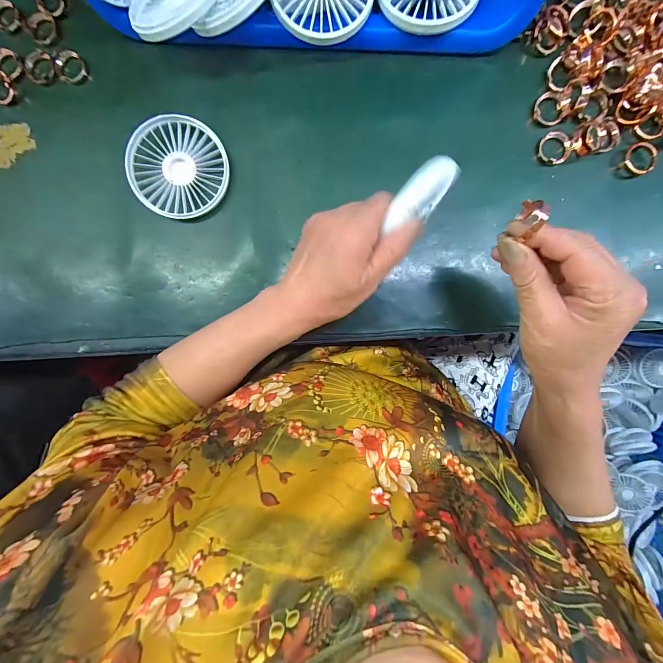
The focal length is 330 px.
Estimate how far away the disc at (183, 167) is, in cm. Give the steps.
Opposite edges: (124, 166), (229, 166)
Actual span ≈ 9.7 cm
Span in pixels = 229 - 124 = 105 px
Distance from the camera = focal length × actual span / span in pixels = 330 × 9.7 / 105 = 30.5 cm
